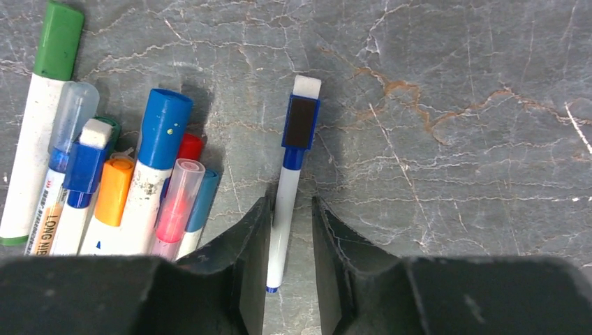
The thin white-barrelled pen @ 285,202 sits 14.5 centimeters from the camera.
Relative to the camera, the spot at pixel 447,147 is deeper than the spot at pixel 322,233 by 4.4 centimeters.
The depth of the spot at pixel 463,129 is 14.1 centimeters.
